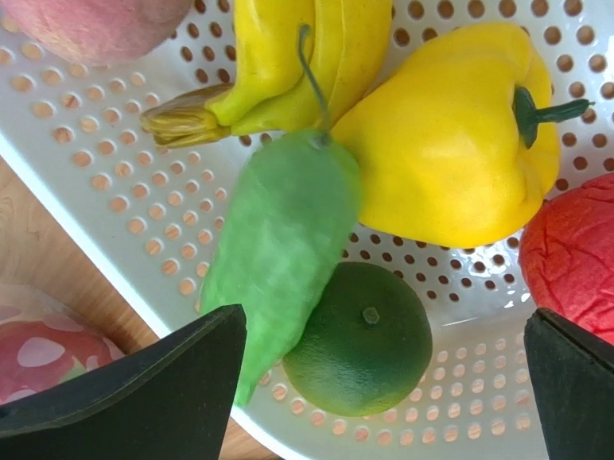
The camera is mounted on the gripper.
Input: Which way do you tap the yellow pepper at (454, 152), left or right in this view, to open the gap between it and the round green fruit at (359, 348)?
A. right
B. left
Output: A
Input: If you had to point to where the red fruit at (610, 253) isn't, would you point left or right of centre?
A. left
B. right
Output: A
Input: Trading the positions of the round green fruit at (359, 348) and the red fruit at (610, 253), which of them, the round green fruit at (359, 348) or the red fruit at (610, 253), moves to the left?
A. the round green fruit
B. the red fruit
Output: B
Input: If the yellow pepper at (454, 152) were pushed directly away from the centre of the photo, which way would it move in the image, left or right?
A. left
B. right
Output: B
